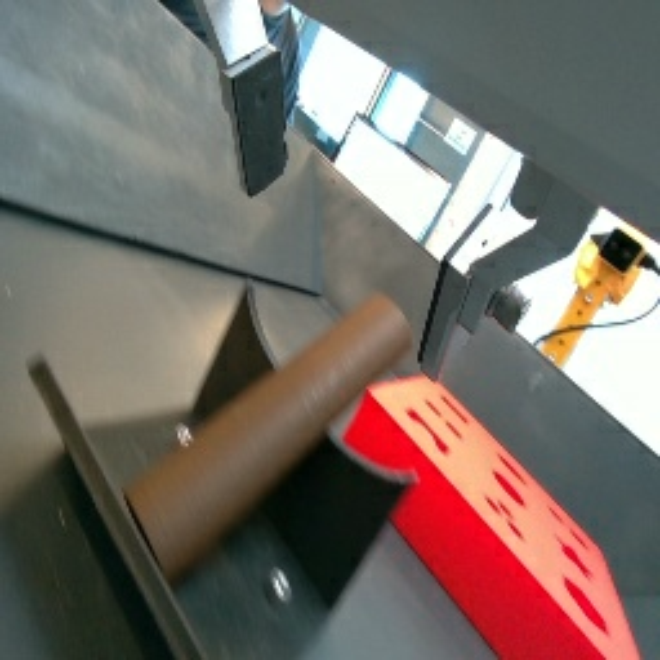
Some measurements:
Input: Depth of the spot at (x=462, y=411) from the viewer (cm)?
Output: Close to 48.2cm.
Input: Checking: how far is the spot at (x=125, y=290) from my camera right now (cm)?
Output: Close to 30.2cm.
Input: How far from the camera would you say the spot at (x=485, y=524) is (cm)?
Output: The camera is 27.9cm from the spot at (x=485, y=524).
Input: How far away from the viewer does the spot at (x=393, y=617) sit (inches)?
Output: The depth is 9.2in.
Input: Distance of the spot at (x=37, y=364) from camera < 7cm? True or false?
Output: false
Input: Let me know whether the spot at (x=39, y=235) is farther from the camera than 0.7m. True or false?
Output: false
